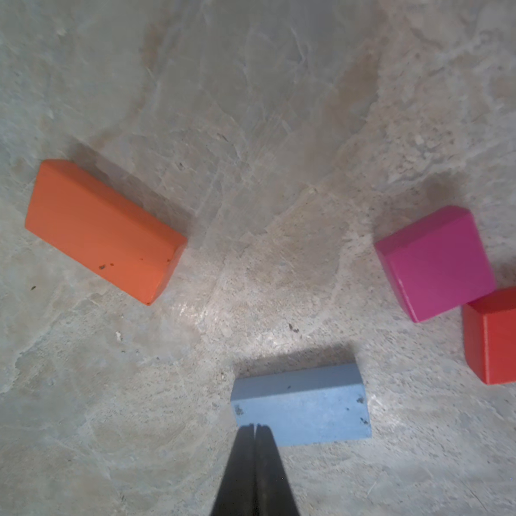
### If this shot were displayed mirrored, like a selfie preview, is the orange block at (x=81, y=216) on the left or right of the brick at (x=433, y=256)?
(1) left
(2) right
(2) right

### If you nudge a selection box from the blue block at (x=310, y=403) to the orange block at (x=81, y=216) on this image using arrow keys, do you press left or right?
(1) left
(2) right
(1) left

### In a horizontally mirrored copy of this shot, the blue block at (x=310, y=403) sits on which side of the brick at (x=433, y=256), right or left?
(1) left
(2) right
(2) right

